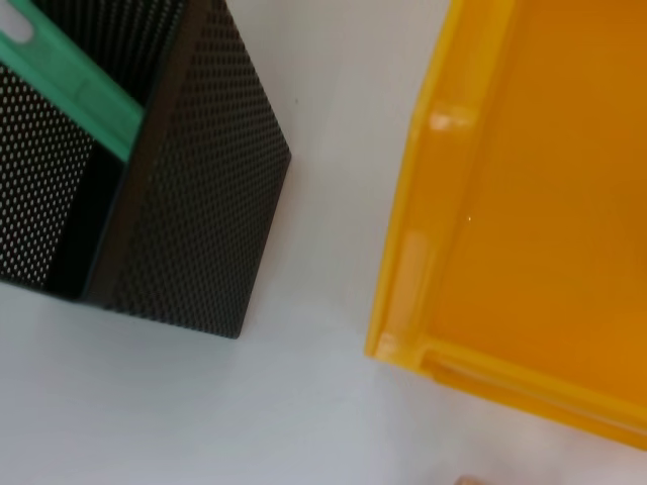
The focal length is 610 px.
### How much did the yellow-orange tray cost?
I can't tell its price from the photo.

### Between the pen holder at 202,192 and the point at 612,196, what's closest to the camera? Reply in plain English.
Should be the pen holder at 202,192.

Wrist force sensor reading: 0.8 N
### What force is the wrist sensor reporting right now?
It reads 0.8 N.

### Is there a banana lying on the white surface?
No, there is no banana in view.

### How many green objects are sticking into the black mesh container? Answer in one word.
One

